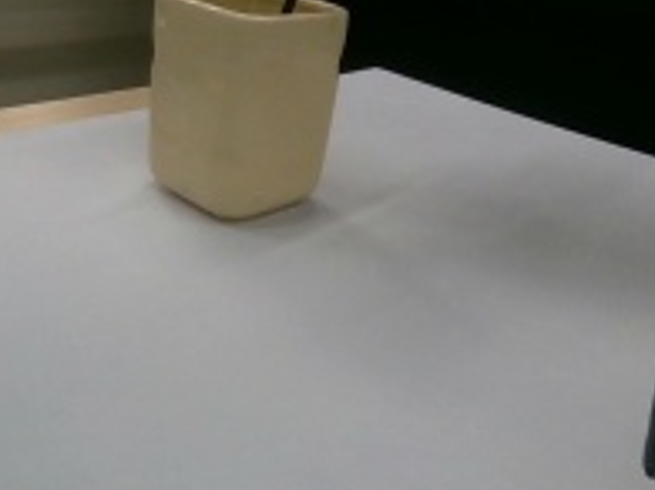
(1) Depth-wise, which is further back, the spot at pixel (565, 283) or the spot at pixel (485, 142)?
Solution: the spot at pixel (485, 142)
(2) Compute the depth of the cup @ (246, 102) in camera coordinates.
Solution: 364 mm
(3) Tell me how far into the scene the spot at pixel (613, 431) sits, measured from the camera.
Solution: 294 mm
